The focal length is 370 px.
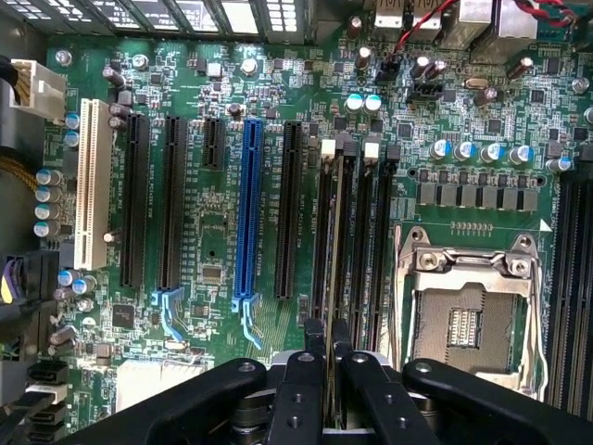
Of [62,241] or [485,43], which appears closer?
[485,43]

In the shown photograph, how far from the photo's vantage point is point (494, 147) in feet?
0.590

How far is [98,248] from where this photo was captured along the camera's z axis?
18.7cm

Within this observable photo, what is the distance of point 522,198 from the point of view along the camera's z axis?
18.2cm

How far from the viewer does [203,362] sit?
197 millimetres

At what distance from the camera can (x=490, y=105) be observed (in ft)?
0.614

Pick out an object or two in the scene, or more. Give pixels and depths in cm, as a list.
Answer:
- ram (333, 251): 18.6 cm
- CPU socket (468, 307): 18.8 cm

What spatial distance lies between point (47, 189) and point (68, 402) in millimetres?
118

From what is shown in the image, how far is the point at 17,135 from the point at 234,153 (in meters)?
0.113

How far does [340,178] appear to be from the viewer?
0.183 meters

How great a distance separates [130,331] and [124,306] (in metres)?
0.014

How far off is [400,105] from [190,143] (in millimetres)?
112

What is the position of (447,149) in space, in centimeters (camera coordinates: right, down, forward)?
(7.5, -3.8, 18.1)

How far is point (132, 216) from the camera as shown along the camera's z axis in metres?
0.186

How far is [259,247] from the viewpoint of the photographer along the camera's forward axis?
19.4cm

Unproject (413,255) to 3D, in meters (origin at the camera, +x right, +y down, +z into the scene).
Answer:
(0.061, 0.015, 0.188)
